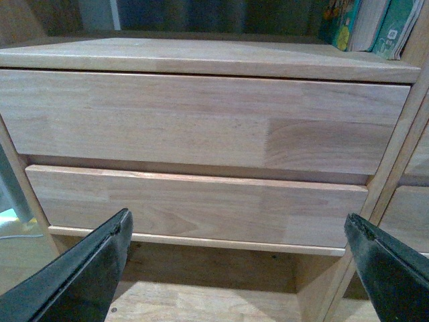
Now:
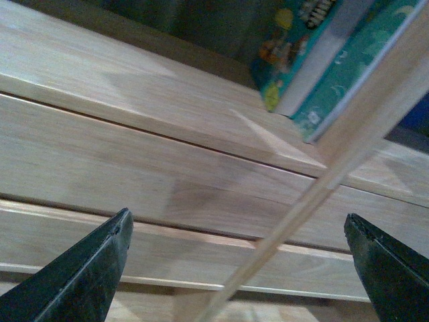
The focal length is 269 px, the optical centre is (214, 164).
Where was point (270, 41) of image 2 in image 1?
[332, 0]
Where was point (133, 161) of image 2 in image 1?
[231, 107]
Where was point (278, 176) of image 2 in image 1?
[367, 92]
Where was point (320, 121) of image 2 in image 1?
[399, 32]
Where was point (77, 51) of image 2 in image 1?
[176, 48]
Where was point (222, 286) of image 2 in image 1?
[344, 250]
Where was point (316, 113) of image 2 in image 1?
[393, 29]
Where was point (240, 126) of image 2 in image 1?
[316, 60]
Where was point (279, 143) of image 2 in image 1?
[359, 63]
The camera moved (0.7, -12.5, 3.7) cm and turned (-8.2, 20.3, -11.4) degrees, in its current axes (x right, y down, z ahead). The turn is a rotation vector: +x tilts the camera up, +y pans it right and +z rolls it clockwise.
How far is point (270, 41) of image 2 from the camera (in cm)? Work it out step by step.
Match in image 1: (332, 0)
Lens distortion: small
With the camera's turn undone = (332, 0) rotated by (8.2, -20.3, 11.4) degrees = (268, -18)
Parallax in y = -18 - 41 = -59 px
Pixels from centre = -18 - 164 = -182 px
Depth = (focal length * move down - pixels from centre * move ahead) / parallax = (269 * (-12.5) - (-182) * 3.7) / (-59) = (-3362.5 - (-673.4)) / (-59) = -2689.1 / (-59) = 45.6 cm
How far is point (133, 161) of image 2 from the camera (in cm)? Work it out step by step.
Match in image 1: (231, 107)
Lens distortion: small
With the camera's turn undone = (231, 107) rotated by (8.2, -20.3, 11.4) degrees = (149, 57)
Parallax in y = 57 - 161 = -104 px
Pixels from centre = 57 - 164 = -107 px
Depth = (focal length * move down - pixels from centre * move ahead) / parallax = (269 * (-12.5) - (-107) * 3.7) / (-104) = (-3362.5 - (-395.9)) / (-104) = -2966.6 / (-104) = 28.5 cm
